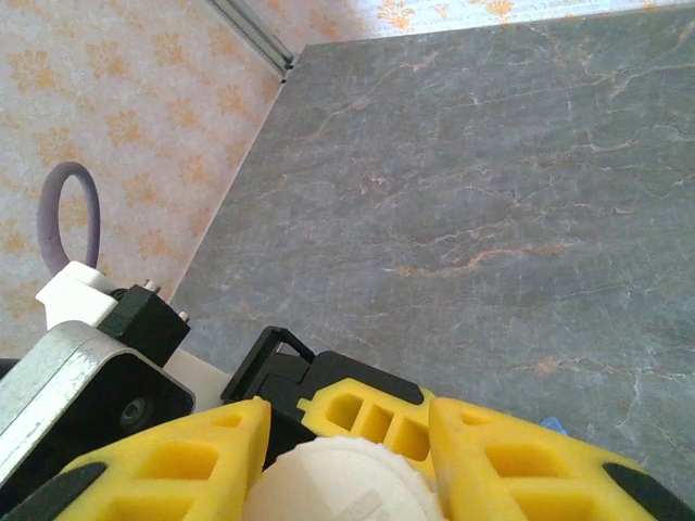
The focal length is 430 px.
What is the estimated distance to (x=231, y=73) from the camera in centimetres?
73.3

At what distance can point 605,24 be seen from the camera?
415 millimetres

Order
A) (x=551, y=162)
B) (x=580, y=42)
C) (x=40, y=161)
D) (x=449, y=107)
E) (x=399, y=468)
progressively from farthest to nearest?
(x=40, y=161) > (x=449, y=107) > (x=580, y=42) > (x=551, y=162) > (x=399, y=468)

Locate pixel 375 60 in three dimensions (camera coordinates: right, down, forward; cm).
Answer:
(3.3, -28.0, 60.1)

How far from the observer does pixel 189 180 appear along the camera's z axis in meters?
0.729

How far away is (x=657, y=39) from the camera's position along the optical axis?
14.95 inches

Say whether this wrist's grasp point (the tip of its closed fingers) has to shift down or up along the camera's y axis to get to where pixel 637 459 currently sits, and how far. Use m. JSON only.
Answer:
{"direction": "down", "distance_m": 0.101}

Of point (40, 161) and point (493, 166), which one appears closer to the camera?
point (493, 166)

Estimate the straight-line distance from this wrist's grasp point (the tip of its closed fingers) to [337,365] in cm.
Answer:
5.0

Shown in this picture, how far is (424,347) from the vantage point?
400 millimetres

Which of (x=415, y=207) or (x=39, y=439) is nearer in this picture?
(x=39, y=439)

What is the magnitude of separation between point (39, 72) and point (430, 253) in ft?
1.825

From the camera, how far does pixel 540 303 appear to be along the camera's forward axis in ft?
1.164

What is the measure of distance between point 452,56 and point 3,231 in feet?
2.068

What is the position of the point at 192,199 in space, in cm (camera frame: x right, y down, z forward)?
(-27.9, -10.1, 74.2)

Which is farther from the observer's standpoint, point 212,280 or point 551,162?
point 212,280

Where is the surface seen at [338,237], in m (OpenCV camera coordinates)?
(-0.016, -0.024, 0.516)

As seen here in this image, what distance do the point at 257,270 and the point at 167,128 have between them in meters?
0.301

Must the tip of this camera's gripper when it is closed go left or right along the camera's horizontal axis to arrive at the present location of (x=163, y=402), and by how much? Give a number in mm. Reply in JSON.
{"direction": "left", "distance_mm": 51}

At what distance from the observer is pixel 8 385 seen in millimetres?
97

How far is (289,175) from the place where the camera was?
2.027ft

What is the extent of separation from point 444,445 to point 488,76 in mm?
481

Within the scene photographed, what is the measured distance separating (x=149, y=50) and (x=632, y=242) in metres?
0.677

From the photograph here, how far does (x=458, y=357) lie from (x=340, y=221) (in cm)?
22.6

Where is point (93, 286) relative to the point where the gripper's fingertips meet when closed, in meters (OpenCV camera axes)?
(-0.079, -0.026, 0.035)

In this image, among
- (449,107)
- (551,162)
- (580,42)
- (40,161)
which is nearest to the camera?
(551,162)

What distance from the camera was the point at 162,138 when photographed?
680 millimetres
